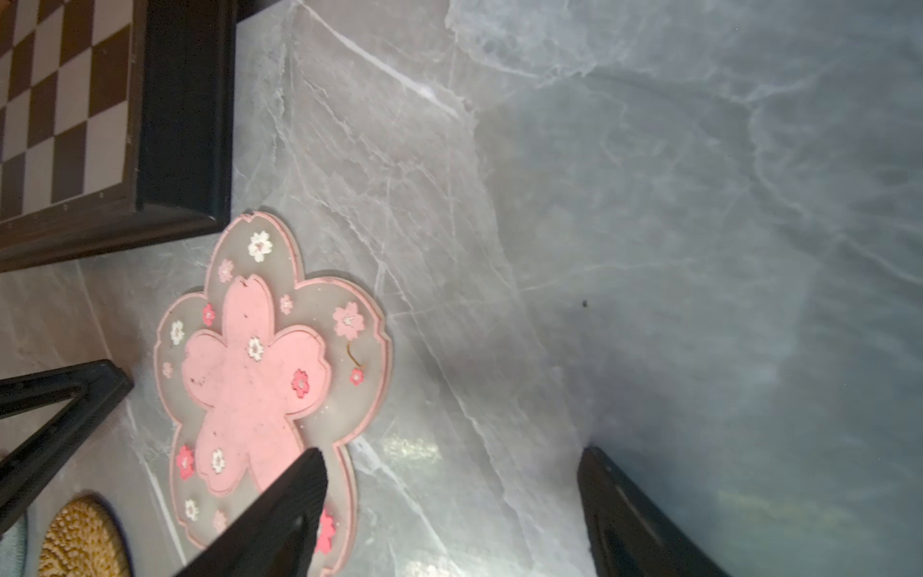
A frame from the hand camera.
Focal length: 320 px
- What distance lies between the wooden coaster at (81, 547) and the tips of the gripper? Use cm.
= 26.9
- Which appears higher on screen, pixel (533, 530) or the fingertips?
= the fingertips
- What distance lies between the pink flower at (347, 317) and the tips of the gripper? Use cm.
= 6.8
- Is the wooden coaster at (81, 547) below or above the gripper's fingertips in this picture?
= below
